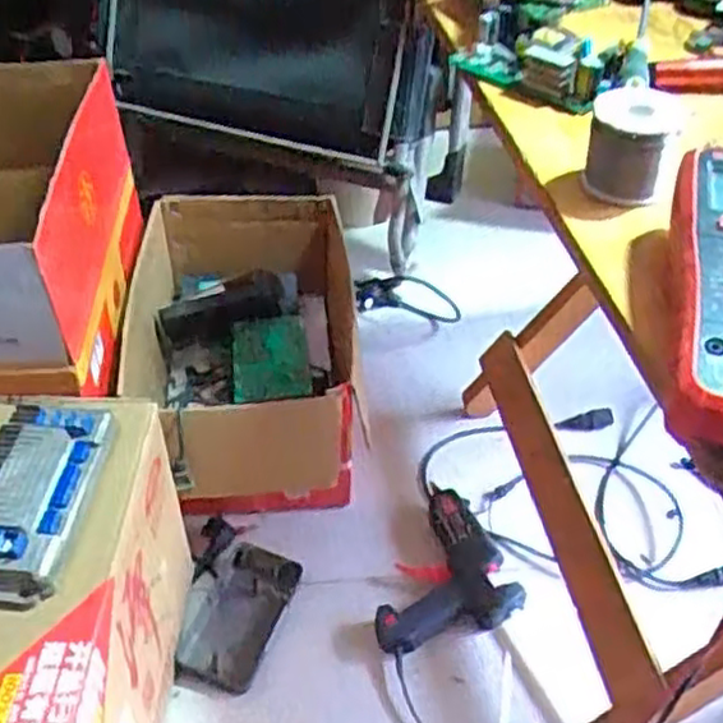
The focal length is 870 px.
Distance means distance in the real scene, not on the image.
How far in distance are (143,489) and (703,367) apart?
49.7 cm

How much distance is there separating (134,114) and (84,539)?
805 mm

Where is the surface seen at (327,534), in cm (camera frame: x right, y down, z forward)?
(-3.9, 19.9, 100.7)

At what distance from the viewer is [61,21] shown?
1.325 meters

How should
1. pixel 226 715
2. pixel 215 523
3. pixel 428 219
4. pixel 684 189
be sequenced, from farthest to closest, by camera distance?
pixel 428 219 > pixel 215 523 > pixel 226 715 > pixel 684 189

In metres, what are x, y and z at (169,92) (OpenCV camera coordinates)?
(-0.289, -0.404, 1.280)

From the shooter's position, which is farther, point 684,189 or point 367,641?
point 367,641

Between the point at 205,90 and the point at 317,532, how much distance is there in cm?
65.7

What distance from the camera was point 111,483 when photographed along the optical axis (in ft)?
2.310

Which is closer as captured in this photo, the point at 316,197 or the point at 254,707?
the point at 254,707

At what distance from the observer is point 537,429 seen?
108.3 cm

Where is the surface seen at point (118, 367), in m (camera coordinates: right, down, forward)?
(-0.298, 0.007, 1.055)

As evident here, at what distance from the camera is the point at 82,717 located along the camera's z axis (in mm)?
594

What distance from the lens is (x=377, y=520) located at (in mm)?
1016

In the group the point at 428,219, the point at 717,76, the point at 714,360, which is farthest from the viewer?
the point at 428,219

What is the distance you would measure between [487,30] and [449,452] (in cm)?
56.2

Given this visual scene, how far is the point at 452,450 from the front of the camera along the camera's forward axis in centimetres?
109.0

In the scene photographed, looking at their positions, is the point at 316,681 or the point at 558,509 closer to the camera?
the point at 316,681

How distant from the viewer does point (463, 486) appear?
1.053 meters

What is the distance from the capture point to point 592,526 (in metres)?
1.012

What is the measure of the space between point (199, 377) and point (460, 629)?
1.498ft

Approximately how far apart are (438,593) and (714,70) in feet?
1.930

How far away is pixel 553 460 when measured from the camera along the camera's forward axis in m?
1.061
